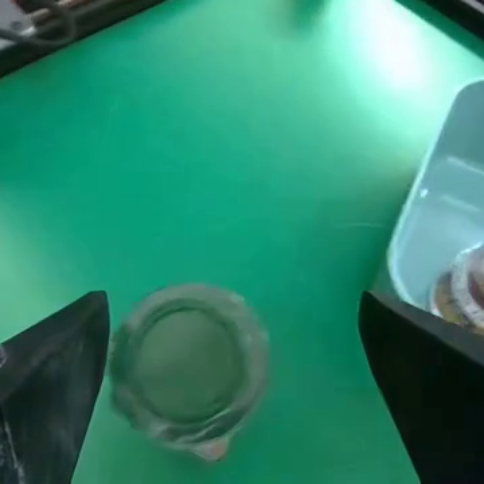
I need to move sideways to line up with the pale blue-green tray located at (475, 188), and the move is 15.9 cm to the right.
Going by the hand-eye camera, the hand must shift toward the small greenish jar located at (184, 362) down.
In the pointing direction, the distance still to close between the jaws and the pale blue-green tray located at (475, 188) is 16.9 cm.
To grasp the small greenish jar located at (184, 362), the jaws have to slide left.
